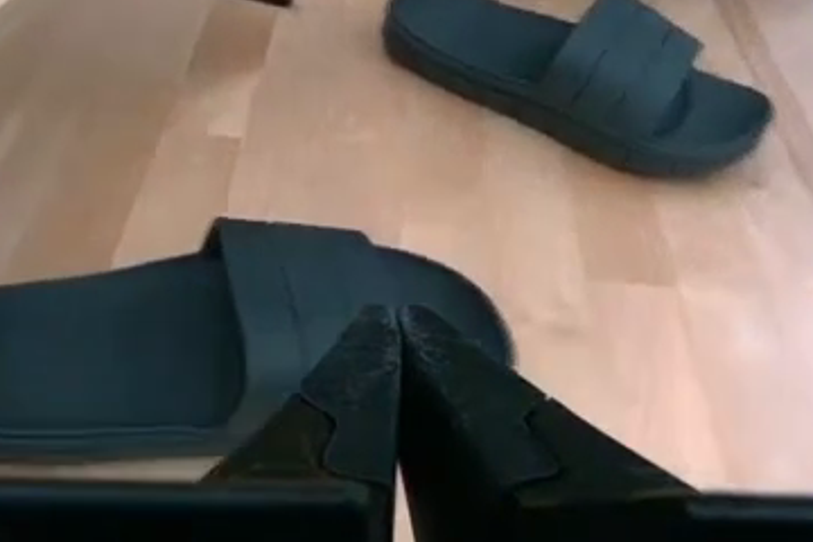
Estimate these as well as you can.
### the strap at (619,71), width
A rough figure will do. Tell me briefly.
Edge to edge, the strap at (619,71) spans 7 centimetres.

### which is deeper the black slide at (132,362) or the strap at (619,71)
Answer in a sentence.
Of the black slide at (132,362) and the strap at (619,71), the camera is farther from the strap.

